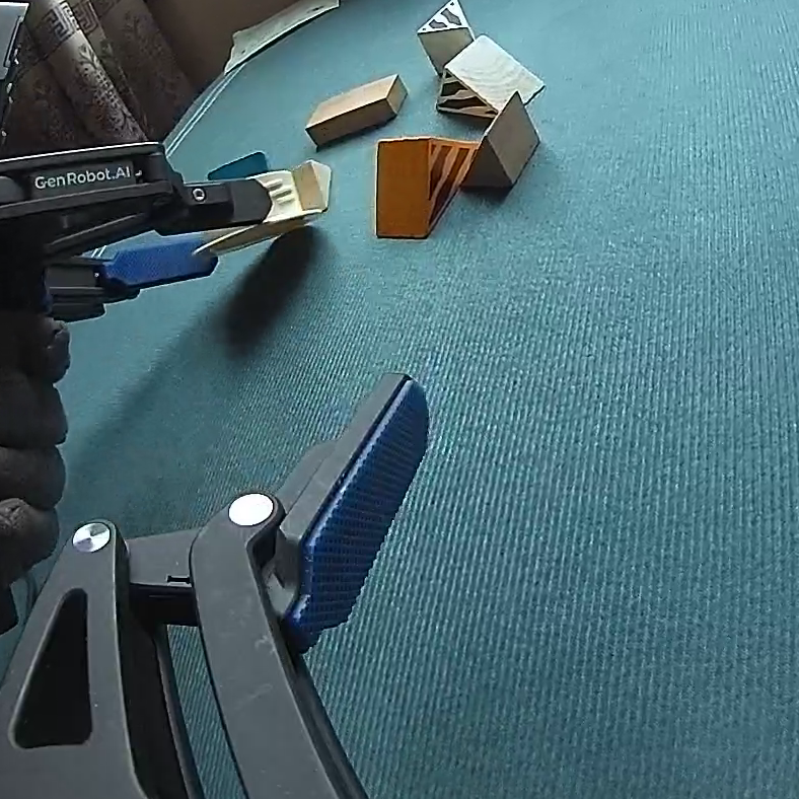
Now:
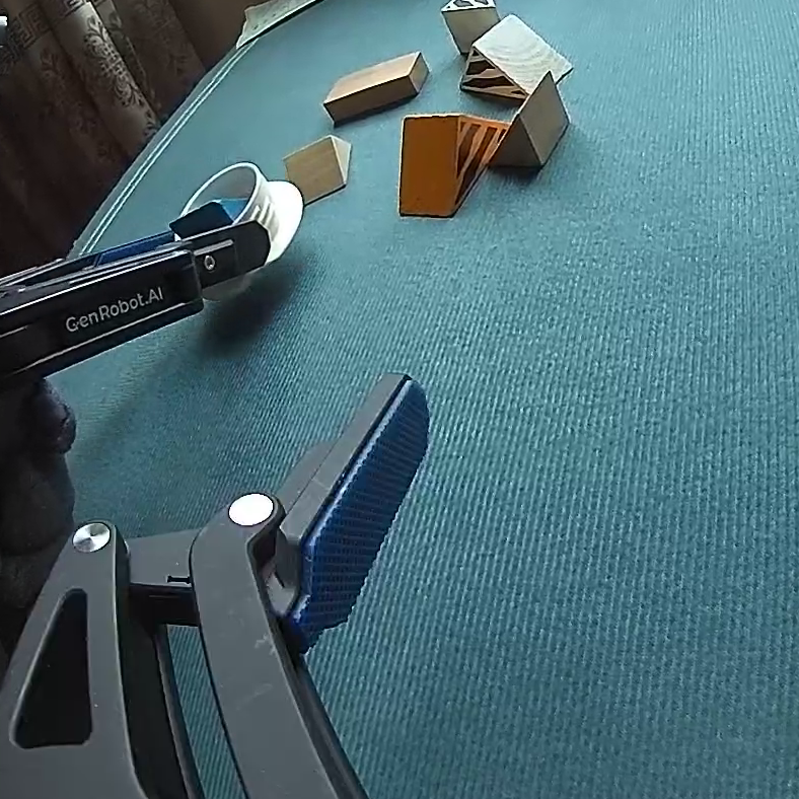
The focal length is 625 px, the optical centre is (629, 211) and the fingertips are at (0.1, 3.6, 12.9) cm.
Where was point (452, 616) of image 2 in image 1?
[423, 627]
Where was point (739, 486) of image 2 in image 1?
[697, 499]
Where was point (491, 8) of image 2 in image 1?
[464, 29]
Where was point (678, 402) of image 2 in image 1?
[638, 416]
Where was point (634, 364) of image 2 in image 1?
[596, 380]
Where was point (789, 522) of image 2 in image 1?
[746, 535]
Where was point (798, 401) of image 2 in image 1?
[755, 414]
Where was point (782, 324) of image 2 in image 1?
[741, 338]
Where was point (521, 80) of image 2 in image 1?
[493, 100]
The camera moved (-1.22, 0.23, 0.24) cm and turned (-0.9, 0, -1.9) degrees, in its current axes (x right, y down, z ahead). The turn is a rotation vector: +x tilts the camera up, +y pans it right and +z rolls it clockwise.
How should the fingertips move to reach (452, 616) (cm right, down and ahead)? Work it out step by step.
Match in image 1: (423, 627)
Lens distortion: too large to triangulate
Depth by eye ≈ 12.5 cm
Right of the camera ≈ -4.3 cm
Down from the camera ≈ 9.9 cm
Offset = (right, down, depth) - fingertips = (-4.3, 9.9, 12.5) - (0.1, 3.6, 12.9) = (-4.4, 6.3, -0.4) cm
Would the fingertips close on that exact spot? no
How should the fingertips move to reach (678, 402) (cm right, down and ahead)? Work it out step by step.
Match in image 1: (638, 416)
Lens distortion: small
With the camera's turn undone = (638, 416) rotated by (0.9, 0, 1.9) degrees = (631, 405)
Parallax in x = 631 - 678 = -47 px
Pixels from centre = 631 - 629 = 2 px
Depth = (focal length * move right - pixels from centre * move ahead) / parallax = (625 * (-1.22) - 2 * 0.24) / (-47) = (-762.5 - 0.48) / (-47) = -762.98 / (-47) = 16.2 cm
Right of the camera ≈ 1.3 cm
Down from the camera ≈ 5.1 cm
Offset = (right, down, depth) - fingertips = (1.3, 5.1, 16.2) - (0.1, 3.6, 12.9) = (1.2, 1.5, 3.3) cm
Would the fingertips close on that exact spot? no
